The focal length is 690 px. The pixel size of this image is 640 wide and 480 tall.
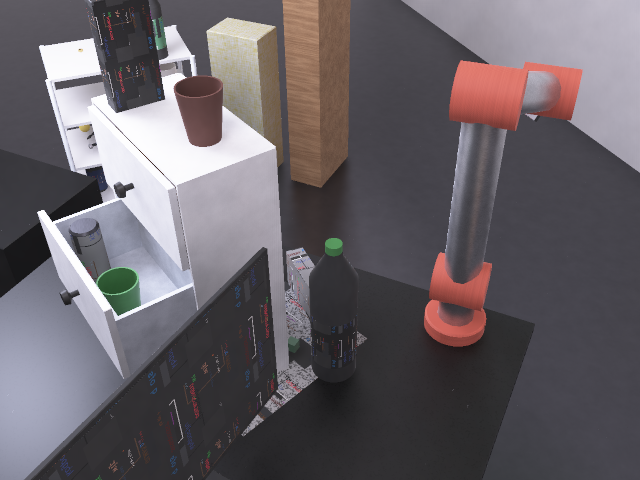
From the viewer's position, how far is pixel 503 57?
4.414m

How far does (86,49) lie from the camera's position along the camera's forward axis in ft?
8.472

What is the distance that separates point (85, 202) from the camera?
8.339 ft

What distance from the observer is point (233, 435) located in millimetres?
1106

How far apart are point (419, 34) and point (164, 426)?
4.518 meters

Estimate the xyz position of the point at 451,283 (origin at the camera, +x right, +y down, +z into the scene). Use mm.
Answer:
(253, 84, 1322)

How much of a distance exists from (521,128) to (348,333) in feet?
9.808

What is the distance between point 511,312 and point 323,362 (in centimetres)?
166.6

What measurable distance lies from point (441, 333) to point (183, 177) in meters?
0.655

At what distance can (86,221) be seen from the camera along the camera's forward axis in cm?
122.7

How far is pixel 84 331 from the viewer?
1441 millimetres

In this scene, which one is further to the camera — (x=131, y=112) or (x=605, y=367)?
(x=605, y=367)

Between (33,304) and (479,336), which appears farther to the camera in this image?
(33,304)

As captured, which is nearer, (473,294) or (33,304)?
(473,294)

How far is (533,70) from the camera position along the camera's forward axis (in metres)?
1.267

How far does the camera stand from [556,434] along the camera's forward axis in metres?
2.324

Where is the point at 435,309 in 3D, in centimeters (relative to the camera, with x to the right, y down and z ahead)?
(24.0, 14.5, 142.9)
